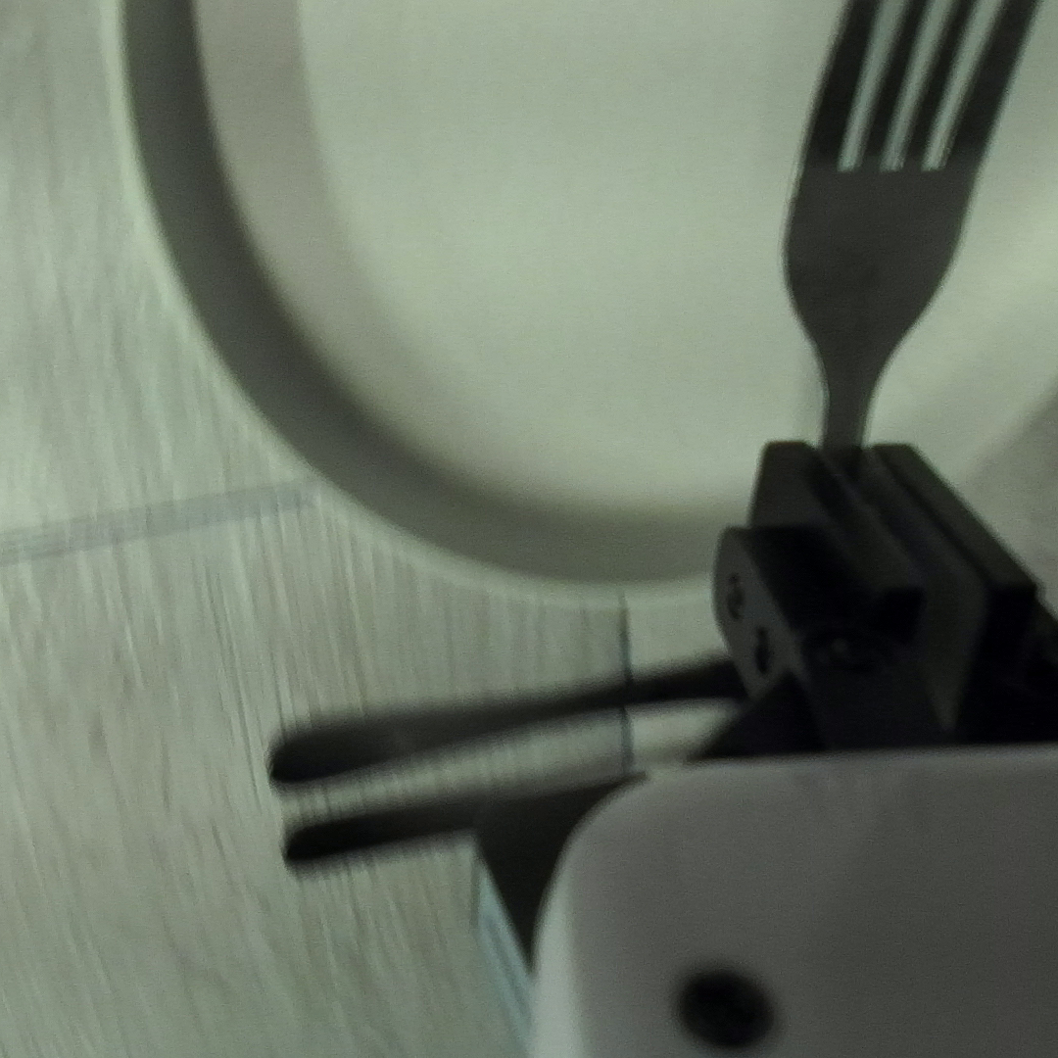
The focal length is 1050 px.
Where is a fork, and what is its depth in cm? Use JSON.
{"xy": [924, 57], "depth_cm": 12.4}
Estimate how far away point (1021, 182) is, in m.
0.275
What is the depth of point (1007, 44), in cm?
12.3
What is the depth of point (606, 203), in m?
0.256
